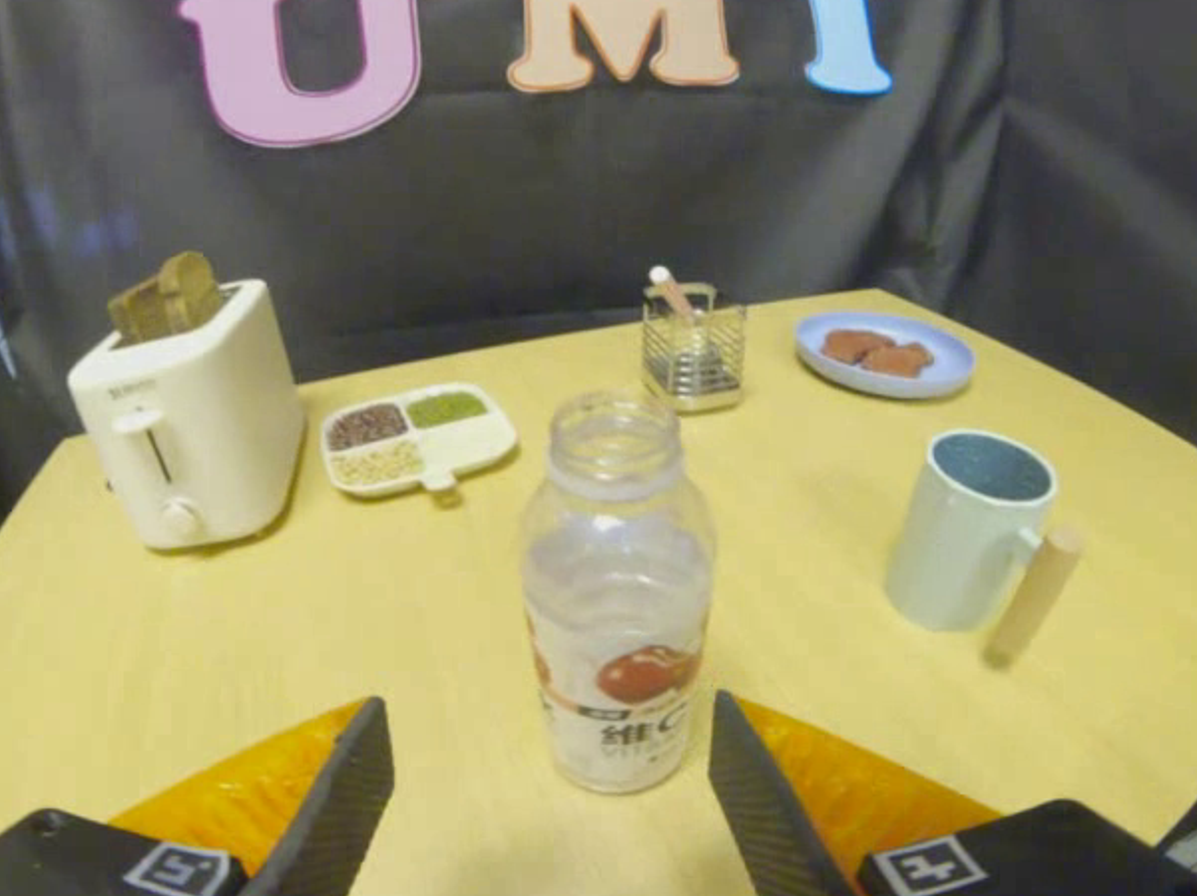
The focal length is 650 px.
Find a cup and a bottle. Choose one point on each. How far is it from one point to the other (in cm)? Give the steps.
Cup: pixel (974, 558), depth: about 29.5 cm
Bottle: pixel (620, 524), depth: about 18.3 cm
Offset across the image: about 20.5 cm
Depth offset = 29.5 - 18.3 = 11.2 cm
Distance = sqrt(offset across the image^2 + depth offset^2) = sqrt(20.5^2 + 11.2^2) = 23.4 cm
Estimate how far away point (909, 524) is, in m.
0.331
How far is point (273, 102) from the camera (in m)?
0.595
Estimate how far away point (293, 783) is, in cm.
10.0
